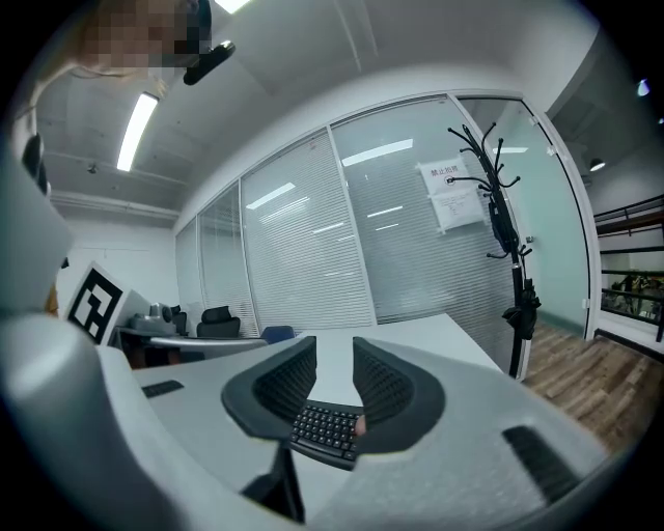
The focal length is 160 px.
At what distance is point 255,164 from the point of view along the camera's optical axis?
1.412m

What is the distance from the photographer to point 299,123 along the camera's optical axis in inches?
48.72

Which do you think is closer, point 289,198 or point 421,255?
point 421,255

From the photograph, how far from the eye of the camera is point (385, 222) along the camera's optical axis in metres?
0.968

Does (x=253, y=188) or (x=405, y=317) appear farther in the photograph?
(x=253, y=188)

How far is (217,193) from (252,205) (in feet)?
2.731

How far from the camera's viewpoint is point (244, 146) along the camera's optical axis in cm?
153.4

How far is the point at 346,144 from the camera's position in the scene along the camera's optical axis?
42.10 inches

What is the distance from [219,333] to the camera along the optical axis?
4.231 ft

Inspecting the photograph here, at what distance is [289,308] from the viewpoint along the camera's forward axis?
1.222 metres

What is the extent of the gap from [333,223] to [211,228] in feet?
5.802

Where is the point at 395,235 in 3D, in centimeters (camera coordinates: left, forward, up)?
(-39.7, 94.4, 15.9)

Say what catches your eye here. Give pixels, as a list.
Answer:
- keyboard (324, 429)

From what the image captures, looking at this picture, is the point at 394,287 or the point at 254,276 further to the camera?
the point at 254,276

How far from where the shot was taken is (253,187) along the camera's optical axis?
56.20 inches

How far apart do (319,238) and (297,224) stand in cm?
23.1

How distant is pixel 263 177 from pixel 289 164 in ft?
1.102

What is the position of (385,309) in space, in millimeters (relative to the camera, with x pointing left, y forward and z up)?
(-339, 961, -316)
